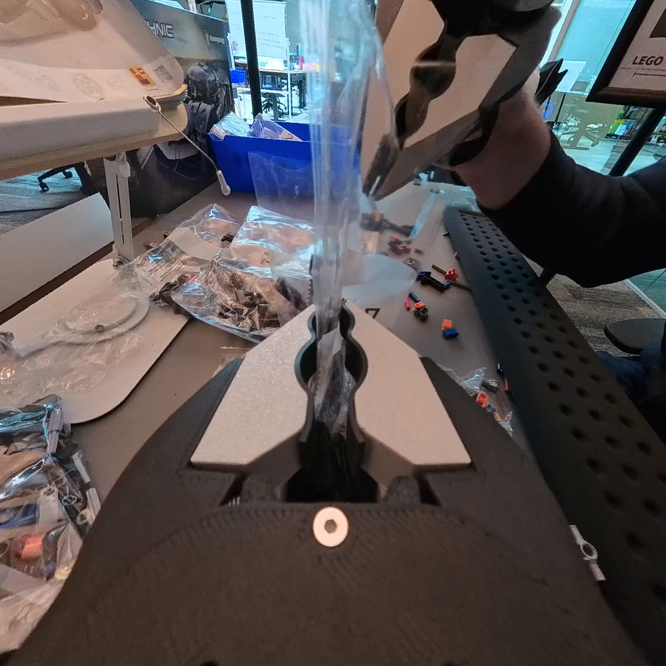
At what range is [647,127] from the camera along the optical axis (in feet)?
1.807

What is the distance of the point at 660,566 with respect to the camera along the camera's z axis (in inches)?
6.03

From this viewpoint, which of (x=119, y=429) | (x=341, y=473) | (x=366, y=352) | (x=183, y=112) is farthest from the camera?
(x=183, y=112)

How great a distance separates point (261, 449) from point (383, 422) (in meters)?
0.031

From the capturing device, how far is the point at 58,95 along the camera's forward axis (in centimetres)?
18.6

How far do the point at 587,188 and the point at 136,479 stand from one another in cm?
41.3

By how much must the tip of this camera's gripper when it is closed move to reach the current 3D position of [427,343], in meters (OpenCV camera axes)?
(0.102, 0.026, 0.148)

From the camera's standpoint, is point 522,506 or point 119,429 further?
point 119,429

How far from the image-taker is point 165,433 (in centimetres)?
7.0

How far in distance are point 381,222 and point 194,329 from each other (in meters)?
0.221

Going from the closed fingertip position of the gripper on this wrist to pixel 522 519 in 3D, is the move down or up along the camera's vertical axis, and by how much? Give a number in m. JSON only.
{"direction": "down", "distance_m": 0.051}

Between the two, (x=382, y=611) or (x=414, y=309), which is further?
(x=414, y=309)

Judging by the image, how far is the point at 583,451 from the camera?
19.8 cm

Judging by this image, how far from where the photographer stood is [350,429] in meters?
0.078

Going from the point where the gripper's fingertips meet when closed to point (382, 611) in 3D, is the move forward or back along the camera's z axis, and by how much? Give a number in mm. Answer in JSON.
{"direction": "back", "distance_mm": 111}

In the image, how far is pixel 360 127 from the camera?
115 millimetres

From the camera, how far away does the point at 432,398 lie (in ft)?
0.261

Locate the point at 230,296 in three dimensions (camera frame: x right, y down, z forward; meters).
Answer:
(-0.105, -0.037, 0.286)

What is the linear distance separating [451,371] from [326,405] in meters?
0.159

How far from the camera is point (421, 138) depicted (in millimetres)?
135

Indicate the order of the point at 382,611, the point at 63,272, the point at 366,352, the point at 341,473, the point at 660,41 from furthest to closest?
the point at 660,41, the point at 63,272, the point at 341,473, the point at 366,352, the point at 382,611

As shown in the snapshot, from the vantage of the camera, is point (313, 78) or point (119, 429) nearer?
point (313, 78)

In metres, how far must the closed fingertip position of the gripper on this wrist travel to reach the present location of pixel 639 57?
0.847

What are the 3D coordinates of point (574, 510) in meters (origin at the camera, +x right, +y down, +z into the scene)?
(0.151, 0.111, 0.175)

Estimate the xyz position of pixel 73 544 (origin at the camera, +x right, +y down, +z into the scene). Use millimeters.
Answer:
(-140, 114, 150)

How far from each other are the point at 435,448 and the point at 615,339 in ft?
2.025
